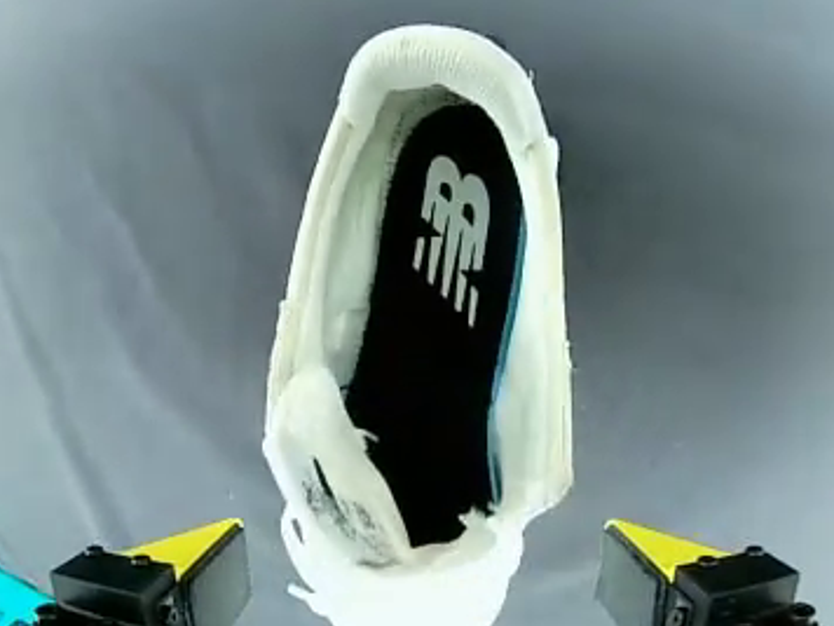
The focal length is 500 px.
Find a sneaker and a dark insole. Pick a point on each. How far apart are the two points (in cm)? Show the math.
Sneaker: at (427, 378), depth ≈ 18.8 cm
Dark insole: at (455, 214), depth ≈ 17.4 cm
Offset in the image plane ≈ 6.1 cm
Depth offset = 18.8 - 17.4 = 1.4 cm
Total distance = √(offset in the image plane² + depth offset²) = √(6.1² + 1.4²) = 6.3 cm
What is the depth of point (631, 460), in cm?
23.5
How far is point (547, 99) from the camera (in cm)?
20.1
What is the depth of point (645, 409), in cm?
22.9
